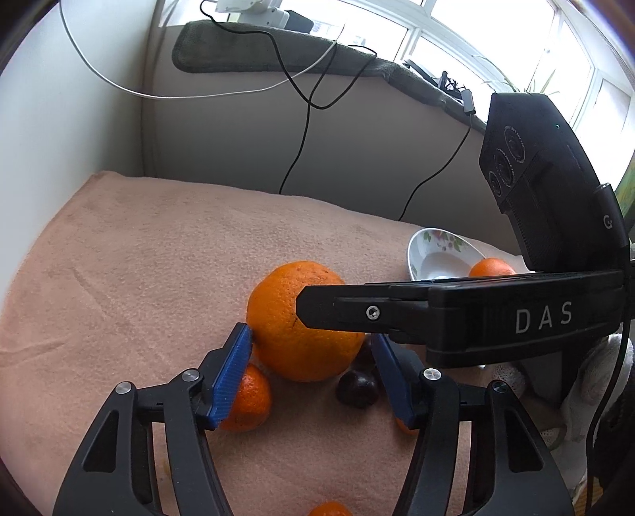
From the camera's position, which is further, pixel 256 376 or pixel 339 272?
pixel 339 272

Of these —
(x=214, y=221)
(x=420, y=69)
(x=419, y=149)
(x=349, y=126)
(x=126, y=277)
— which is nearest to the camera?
(x=126, y=277)

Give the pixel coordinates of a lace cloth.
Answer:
(587, 385)

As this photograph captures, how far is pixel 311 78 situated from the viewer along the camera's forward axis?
10.67 inches

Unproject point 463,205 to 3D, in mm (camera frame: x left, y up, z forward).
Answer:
(-342, 135, 470)

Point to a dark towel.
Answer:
[231, 51]

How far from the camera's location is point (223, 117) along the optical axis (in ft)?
0.991

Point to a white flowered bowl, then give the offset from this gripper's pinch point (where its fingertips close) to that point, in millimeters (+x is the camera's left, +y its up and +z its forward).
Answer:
(441, 254), offset (-149, 46, 126)

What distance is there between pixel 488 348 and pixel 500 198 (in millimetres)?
116

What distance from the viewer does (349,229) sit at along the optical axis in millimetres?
258

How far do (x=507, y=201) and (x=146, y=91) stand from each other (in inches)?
17.97

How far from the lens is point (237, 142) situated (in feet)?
1.097

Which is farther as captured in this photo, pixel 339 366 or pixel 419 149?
pixel 419 149

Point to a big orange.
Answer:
(294,318)

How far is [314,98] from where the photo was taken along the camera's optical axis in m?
0.294

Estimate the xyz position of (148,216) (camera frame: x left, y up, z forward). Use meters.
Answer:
(0.154, 0.045, 0.187)

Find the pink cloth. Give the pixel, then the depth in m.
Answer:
[139,258], 0.158 m

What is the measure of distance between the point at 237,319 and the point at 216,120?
309mm

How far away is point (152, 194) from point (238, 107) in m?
0.190

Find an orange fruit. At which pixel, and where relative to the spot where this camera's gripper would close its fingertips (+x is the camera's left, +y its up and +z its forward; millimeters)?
(490, 268), offset (-184, 31, 74)

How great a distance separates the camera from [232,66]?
0.242m

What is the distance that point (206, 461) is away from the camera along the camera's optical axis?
0.042 m

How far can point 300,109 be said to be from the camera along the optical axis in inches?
12.01
